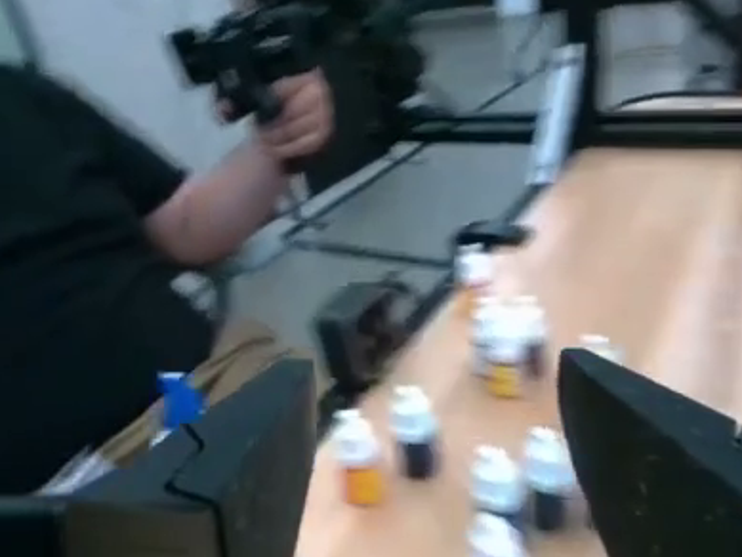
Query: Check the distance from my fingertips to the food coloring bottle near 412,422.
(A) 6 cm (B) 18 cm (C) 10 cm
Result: (B)
